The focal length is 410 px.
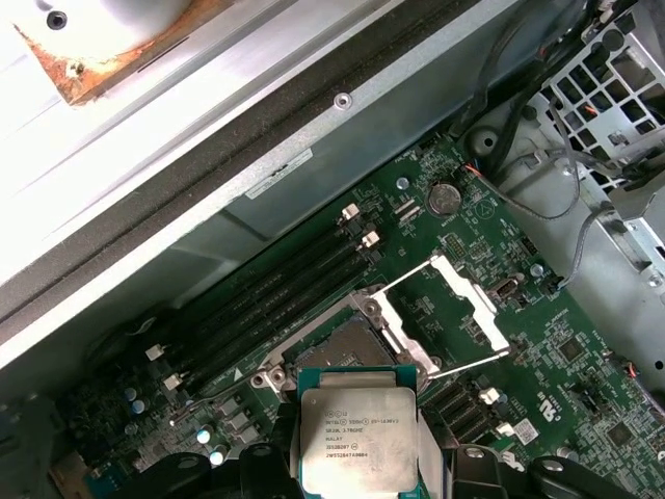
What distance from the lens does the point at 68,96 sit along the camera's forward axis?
28.2 centimetres

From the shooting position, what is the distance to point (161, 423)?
25.4 centimetres

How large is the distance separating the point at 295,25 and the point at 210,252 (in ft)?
0.634

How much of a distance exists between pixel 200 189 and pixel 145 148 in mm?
211

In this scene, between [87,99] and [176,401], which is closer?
[176,401]

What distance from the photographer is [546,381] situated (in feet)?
0.833

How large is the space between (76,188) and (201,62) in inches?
4.97

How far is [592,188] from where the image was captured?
27.6 cm

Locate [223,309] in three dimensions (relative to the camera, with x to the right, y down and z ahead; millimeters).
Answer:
(-66, 33, 255)

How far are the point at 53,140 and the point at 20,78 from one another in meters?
0.054

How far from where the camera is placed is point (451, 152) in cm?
26.7

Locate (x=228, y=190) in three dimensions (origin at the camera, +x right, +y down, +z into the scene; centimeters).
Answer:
(-2.8, -1.8, 11.2)

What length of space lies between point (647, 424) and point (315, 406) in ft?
0.754

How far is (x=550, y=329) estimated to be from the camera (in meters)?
0.257

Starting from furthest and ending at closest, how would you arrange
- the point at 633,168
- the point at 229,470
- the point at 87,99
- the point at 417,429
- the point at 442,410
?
the point at 87,99 > the point at 442,410 > the point at 633,168 > the point at 417,429 > the point at 229,470

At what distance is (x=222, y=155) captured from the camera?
11.1cm

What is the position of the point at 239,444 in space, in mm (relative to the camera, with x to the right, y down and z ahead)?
(-56, 116, 252)

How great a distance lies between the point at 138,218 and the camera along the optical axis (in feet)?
0.362

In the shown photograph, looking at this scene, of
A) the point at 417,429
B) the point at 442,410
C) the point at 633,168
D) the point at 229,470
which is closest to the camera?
the point at 229,470

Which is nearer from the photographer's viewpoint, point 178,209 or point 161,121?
point 178,209

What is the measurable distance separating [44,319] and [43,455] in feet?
0.464

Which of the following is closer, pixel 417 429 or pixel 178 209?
pixel 178 209

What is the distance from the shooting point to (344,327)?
255mm
